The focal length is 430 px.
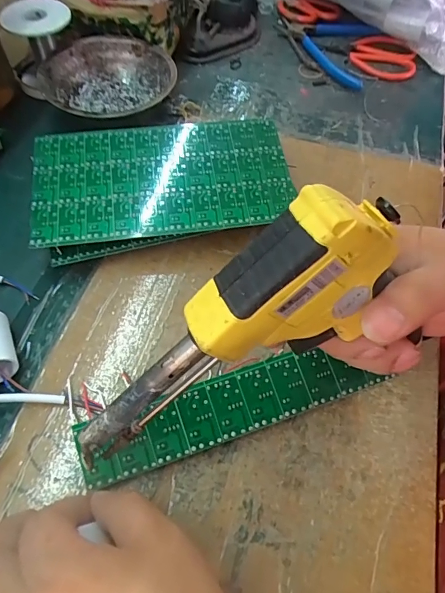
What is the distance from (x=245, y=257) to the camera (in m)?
0.18

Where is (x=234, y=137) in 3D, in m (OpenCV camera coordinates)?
(0.010, -0.136, 0.368)

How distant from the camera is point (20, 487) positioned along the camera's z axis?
0.25 m

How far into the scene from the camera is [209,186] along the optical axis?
0.34 m

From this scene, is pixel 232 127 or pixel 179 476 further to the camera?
pixel 232 127

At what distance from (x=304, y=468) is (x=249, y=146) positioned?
0.26 m

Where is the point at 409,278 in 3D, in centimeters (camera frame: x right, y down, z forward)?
(8.5, -0.8, 19.6)

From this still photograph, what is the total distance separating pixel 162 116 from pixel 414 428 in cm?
36.1

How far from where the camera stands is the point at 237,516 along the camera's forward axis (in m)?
0.25

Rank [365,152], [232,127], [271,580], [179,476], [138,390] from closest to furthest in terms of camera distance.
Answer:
[138,390] < [271,580] < [179,476] < [232,127] < [365,152]

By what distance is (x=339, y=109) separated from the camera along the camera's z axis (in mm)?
451

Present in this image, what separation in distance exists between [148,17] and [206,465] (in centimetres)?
42.5

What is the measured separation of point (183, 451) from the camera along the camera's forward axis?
0.842 ft

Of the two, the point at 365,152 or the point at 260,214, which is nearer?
the point at 260,214

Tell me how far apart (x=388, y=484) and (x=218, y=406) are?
11.3 centimetres

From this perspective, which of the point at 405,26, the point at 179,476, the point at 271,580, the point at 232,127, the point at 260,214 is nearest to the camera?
the point at 271,580

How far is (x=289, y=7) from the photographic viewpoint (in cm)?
53.7

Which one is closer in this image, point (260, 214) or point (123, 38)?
point (260, 214)

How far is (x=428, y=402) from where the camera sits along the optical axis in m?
0.29

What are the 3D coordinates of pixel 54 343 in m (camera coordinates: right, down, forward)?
(-0.118, 0.033, 0.303)

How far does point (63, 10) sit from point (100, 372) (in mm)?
357

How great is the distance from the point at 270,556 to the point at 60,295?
22.7 cm

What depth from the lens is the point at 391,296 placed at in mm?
194
